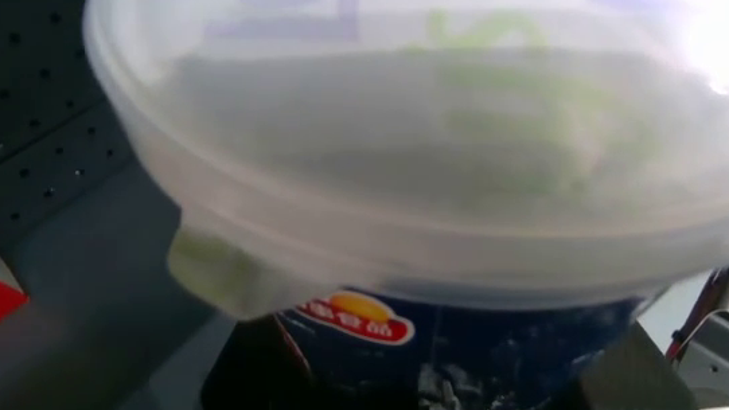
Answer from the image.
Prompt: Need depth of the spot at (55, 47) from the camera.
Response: approximately 28.9 cm

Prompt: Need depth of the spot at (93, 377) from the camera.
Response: approximately 26.9 cm

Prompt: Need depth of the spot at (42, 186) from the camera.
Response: approximately 32.3 cm

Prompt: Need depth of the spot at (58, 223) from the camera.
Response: approximately 33.5 cm

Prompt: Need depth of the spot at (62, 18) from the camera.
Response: approximately 28.4 cm

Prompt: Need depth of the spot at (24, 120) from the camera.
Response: approximately 29.6 cm

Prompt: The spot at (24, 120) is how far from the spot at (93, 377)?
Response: approximately 16.7 cm

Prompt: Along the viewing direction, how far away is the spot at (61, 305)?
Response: approximately 29.7 cm

